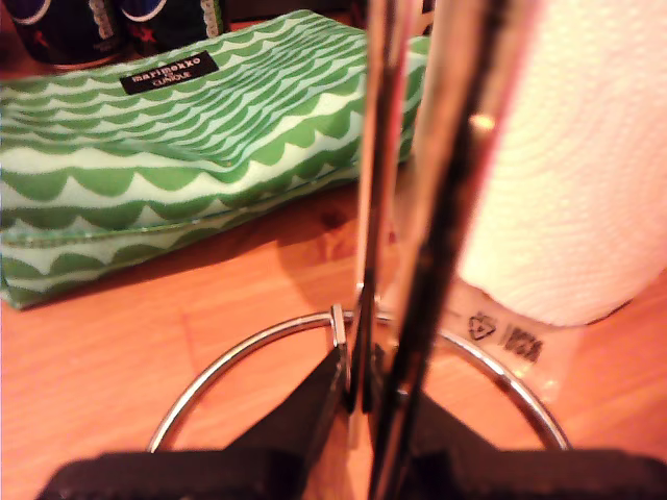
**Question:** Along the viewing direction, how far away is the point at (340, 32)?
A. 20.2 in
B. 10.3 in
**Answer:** B

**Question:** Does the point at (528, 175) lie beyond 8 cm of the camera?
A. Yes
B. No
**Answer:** A

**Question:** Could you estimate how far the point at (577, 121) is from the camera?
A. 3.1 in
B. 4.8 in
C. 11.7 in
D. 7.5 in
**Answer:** B

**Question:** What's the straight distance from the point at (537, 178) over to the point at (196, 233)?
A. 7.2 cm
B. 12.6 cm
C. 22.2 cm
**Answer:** B

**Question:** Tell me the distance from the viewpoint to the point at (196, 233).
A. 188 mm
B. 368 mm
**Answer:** A

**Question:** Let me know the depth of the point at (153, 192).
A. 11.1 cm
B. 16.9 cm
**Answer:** B

